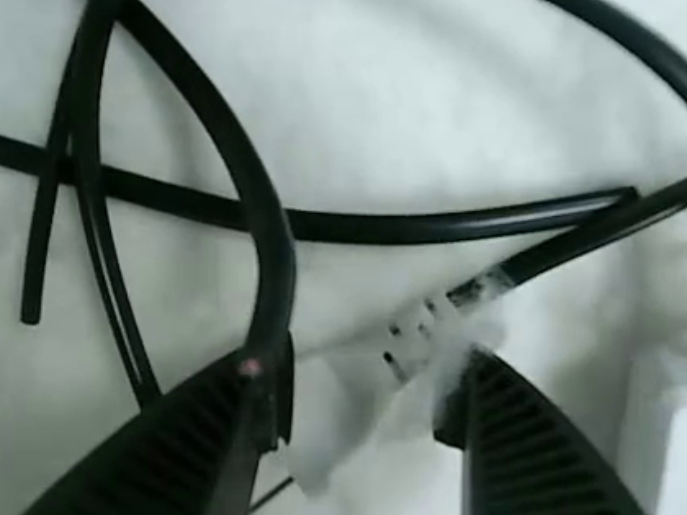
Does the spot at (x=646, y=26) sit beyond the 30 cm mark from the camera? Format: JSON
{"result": false}
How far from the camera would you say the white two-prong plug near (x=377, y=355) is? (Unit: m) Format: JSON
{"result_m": 0.122}
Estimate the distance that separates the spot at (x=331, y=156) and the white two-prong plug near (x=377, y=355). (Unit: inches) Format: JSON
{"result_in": 1.3}
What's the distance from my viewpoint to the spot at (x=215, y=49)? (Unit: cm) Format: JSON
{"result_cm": 11.7}
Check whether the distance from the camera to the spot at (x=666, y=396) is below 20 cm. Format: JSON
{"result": true}
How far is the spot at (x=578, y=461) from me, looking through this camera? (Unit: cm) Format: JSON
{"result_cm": 9.8}
